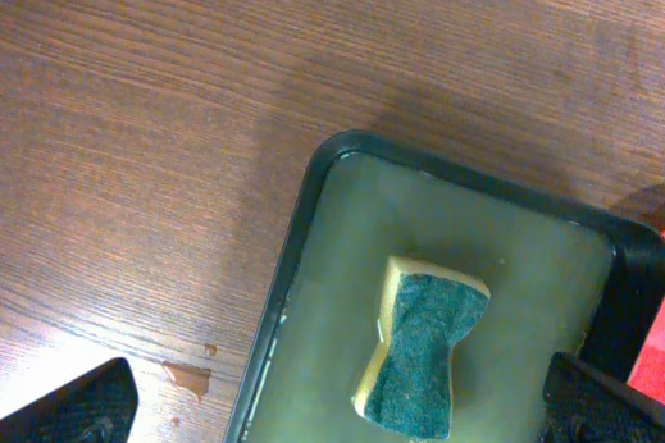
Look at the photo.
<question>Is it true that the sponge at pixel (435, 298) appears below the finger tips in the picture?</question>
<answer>no</answer>
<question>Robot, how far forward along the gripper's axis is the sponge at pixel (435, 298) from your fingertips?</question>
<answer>10.9 centimeters</answer>
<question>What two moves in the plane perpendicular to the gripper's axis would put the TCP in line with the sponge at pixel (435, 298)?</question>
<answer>4.8 centimeters to the right, then 5.5 centimeters down</answer>
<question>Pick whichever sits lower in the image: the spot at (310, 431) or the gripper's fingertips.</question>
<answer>the spot at (310, 431)</answer>
